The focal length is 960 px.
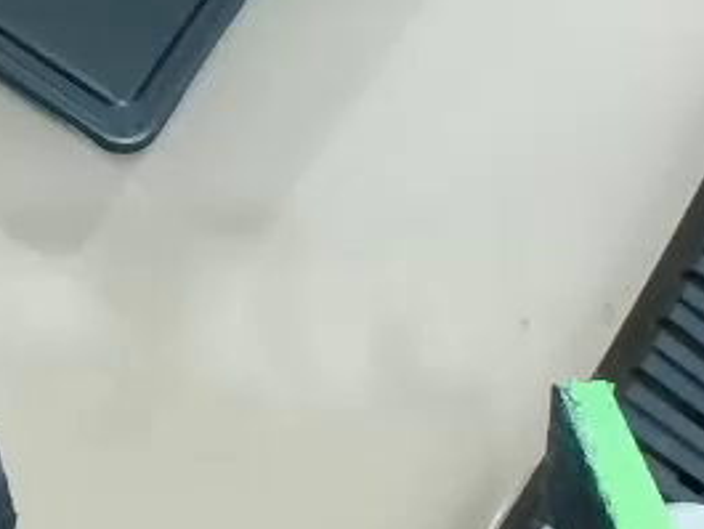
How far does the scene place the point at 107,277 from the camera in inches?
9.57

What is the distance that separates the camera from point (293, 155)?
0.254 metres

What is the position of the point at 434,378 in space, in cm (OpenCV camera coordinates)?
(2.2, 3.1, 26.1)

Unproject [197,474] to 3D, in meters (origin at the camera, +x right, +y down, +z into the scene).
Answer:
(-0.040, 0.055, 0.247)

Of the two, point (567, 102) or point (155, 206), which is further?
point (567, 102)

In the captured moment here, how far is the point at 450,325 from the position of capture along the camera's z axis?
26.2cm

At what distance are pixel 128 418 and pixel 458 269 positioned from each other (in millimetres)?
97

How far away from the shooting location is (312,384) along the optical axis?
0.254 metres

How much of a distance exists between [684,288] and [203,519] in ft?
0.473

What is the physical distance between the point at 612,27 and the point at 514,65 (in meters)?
0.035

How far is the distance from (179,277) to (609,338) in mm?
124

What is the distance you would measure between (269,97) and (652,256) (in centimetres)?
12.1

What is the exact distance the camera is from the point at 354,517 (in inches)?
10.05

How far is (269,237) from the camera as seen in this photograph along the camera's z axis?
25.2cm

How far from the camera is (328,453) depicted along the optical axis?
25.4cm

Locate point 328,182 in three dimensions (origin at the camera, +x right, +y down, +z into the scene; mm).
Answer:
(-6, -22, 256)

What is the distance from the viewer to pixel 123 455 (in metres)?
0.243

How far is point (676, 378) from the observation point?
0.835 ft

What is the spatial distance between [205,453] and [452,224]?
91 millimetres
